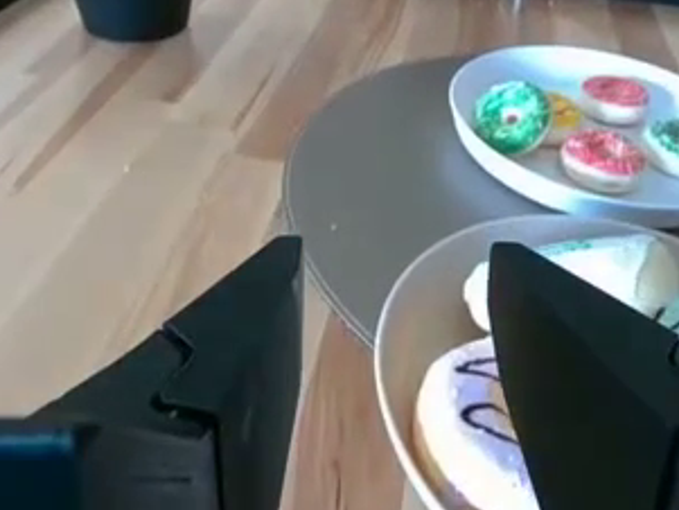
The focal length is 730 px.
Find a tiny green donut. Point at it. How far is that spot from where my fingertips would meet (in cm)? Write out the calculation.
Where the fingertips would meet: pixel (414, 279), depth ≈ 11.0 cm
Tiny green donut: pixel (513, 109), depth ≈ 44.6 cm
Ahead = object depth - fingertip depth = 44.6 - 11.0 = 33.6 cm
Right of the fingertips ≈ 9.2 cm
Down from the fingertips ≈ -4.5 cm
Total distance = √(ahead² + right² + down²) = √(33.6² + 9.2² + (-4.5)²) = 35.1 cm
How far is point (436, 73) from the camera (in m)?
0.549
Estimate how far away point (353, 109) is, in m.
0.493
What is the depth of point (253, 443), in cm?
6.9
